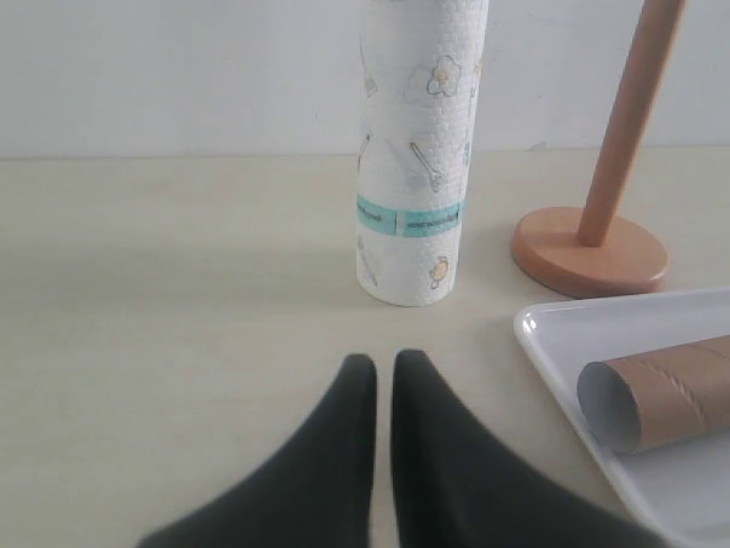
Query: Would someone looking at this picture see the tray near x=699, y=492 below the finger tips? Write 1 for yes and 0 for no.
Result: 1.
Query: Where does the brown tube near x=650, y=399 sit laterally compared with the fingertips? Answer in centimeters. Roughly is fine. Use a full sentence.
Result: The lateral move that lines the hand up with the brown tube near x=650, y=399 is 13 centimeters to the right.
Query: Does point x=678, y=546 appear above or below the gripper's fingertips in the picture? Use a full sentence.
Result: Point x=678, y=546 appears below the gripper's fingertips in the picture.
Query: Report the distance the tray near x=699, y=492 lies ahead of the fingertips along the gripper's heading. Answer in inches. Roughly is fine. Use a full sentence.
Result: The remaining forward travel before the fingers are even with the tray near x=699, y=492 is 6 inches.
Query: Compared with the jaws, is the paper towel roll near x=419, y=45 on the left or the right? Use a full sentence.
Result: With respect to the fingers, the paper towel roll near x=419, y=45 is located on the right.
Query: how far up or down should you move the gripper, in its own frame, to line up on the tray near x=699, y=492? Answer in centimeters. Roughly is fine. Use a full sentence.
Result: In the gripper frame, the vertical correction needed to align with the tray near x=699, y=492 is 15 centimeters down.
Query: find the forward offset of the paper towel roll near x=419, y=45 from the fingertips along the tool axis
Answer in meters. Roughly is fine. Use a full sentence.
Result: The approach-axis offset between the TCP and the paper towel roll near x=419, y=45 is 0.27 meters.
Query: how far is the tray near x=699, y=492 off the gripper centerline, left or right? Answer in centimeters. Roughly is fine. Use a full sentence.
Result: Taken left-right from the claw, the tray near x=699, y=492 is located 16 centimeters to the right.
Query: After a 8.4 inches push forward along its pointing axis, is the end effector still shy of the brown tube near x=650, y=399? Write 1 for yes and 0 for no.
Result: 0
